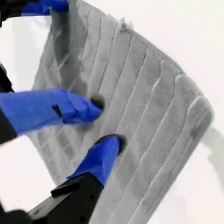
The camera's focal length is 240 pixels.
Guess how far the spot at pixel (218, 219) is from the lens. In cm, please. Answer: Close to 21.8cm.
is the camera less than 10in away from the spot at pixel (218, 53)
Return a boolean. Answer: true
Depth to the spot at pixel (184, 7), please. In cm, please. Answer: About 22.6cm.
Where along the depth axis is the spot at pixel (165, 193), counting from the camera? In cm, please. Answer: It's roughly 25.7cm from the lens.
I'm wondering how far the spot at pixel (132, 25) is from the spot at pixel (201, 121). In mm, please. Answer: It comes to 137mm.
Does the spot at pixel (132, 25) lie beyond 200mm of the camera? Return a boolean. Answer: true
